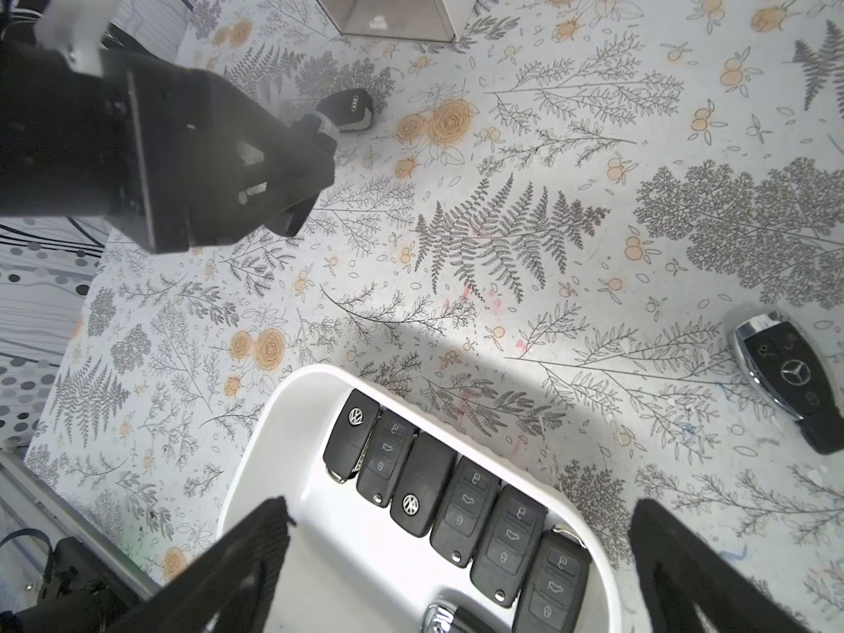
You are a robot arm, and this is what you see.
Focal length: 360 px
Of the glossy black-and-silver car key at pixel [778, 361] or the black car key at pixel [511, 537], which would a right-moving sweep hit last?
[a] the glossy black-and-silver car key
[b] the black car key
Answer: a
A puck slides from the glossy black-and-silver car key at pixel [778, 361] horizontally toward the right border of the image. Will it go over the image's central vertical line?
[a] yes
[b] no
Answer: b
